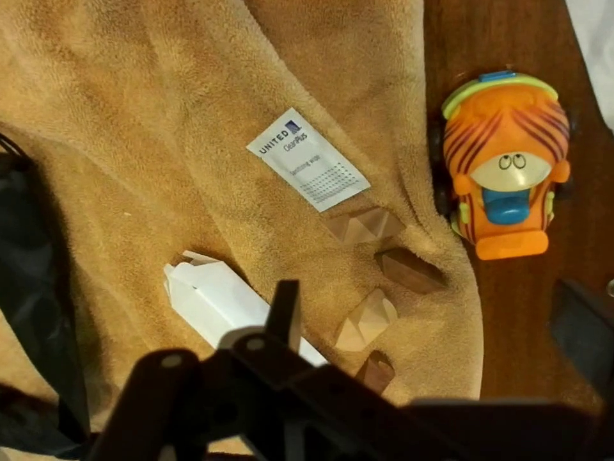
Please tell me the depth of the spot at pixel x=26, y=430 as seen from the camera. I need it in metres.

0.514 m.

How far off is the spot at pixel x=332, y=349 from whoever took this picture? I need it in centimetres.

45.6 cm.

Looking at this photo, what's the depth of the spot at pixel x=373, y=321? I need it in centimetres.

40.7 cm.

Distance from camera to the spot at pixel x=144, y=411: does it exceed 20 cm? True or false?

False.

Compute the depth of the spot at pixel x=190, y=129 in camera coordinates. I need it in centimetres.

34.5 cm.

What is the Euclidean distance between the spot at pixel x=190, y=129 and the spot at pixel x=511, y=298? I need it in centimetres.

30.4 cm.

